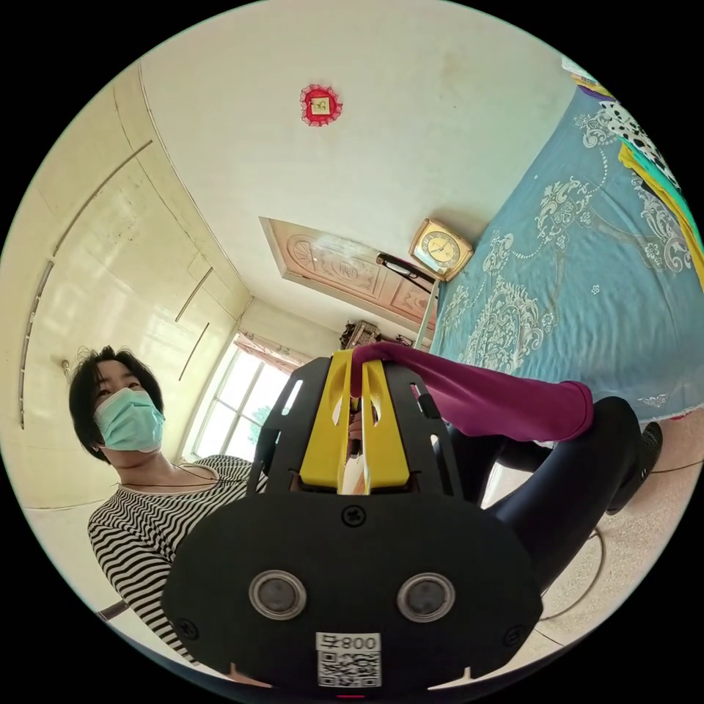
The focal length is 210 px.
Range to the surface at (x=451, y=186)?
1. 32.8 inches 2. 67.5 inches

1

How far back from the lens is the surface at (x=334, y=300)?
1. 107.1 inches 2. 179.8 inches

1

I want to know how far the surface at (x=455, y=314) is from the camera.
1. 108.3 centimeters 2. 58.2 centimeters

1

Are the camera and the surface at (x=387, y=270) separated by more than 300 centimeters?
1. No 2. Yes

1

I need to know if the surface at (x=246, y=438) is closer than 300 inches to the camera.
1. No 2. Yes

2

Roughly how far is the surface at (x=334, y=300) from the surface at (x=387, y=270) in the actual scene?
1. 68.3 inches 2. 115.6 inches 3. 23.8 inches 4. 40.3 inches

4

